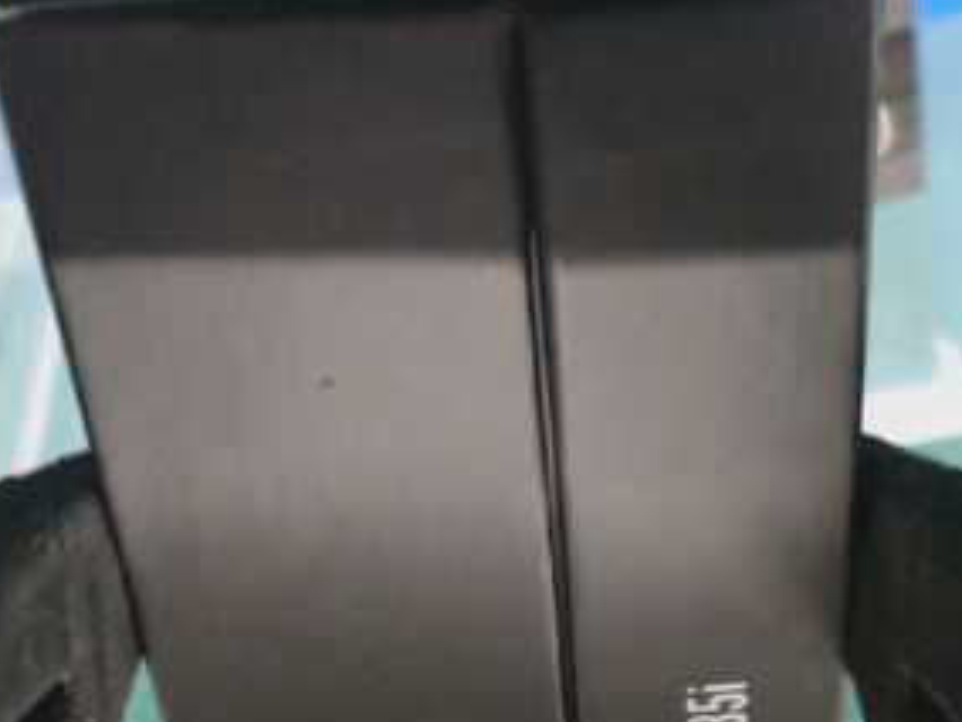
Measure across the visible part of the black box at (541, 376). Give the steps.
Physical size ~ 4.9 cm
Endpoints: (79, 376), (862, 376)
Size in pixels = 862 - 79 = 783 px
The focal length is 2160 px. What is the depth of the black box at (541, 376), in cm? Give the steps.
Depth = focal length * physical size / size in pixels = 2160 * 4.9 / 783 = 13.5 cm
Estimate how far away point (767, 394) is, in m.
0.135
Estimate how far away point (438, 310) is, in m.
0.131
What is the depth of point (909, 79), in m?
0.423
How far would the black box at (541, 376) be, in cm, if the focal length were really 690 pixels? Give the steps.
Depth = focal length * physical size / size in pixels = 690 * 4.9 / 783 = 4.3 cm
